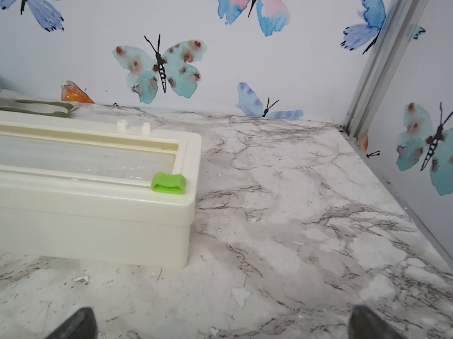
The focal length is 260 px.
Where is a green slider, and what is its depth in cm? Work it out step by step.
Position in the image: (166, 182)
Edge pixels: (152, 181), (185, 185)
Apparent size = √((185 - 152)² + (185 - 181)²) = 33 px
Real size ≈ 2.2 cm
Depth = focal length · real size / apparent size = 260 · 2.2 / 33 = 17.3 cm
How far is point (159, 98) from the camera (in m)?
0.478
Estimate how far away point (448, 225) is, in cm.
33.4
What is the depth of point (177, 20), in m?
0.412
